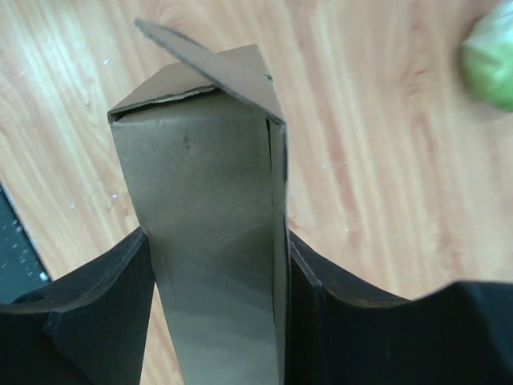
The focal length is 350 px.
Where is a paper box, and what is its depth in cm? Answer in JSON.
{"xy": [198, 123], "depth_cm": 10.0}
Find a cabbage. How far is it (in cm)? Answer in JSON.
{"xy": [507, 52], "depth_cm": 27.2}
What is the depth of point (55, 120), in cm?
25.3
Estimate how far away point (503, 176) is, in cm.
36.8
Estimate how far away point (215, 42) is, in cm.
26.9
